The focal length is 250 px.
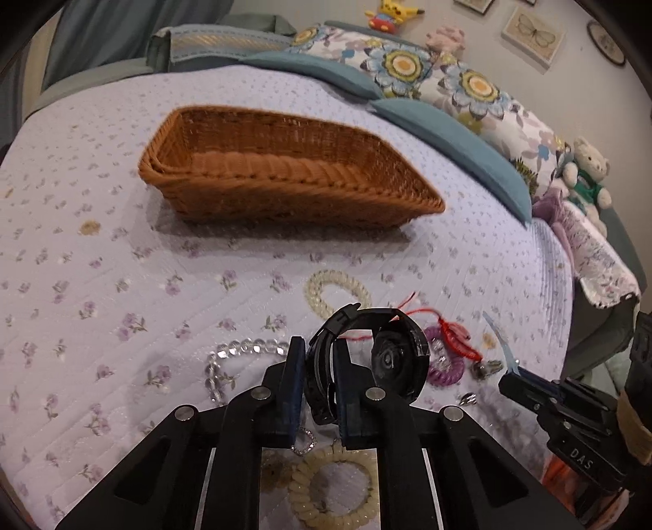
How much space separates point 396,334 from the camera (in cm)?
13.3

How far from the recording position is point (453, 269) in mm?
272

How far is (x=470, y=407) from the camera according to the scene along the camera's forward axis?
0.157m

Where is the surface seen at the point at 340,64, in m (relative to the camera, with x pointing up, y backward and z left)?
(0.805, -0.689, -0.074)

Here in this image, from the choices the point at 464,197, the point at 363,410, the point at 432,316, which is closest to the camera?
the point at 363,410

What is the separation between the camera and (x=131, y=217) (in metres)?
0.167

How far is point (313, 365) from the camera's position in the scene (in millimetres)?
120

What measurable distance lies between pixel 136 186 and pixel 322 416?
25.7 centimetres

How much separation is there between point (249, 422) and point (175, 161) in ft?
0.731

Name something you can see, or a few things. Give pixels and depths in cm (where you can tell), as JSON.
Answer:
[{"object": "teddy bear", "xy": [587, 171]}, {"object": "brown wicker basket", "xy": [285, 163], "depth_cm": 28.8}, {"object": "clear bead bracelet", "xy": [241, 355]}, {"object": "black wristwatch", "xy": [379, 359], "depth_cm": 13.8}]

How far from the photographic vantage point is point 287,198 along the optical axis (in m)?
0.174

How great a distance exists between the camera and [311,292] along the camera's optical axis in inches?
7.41

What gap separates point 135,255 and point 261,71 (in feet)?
3.251

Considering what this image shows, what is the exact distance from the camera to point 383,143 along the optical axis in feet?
1.034

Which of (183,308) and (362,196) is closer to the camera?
(183,308)

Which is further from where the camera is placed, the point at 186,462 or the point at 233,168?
the point at 233,168

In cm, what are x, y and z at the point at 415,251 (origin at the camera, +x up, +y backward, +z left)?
(3.1, -27.1, -10.8)

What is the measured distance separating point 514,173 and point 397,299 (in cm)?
77.0
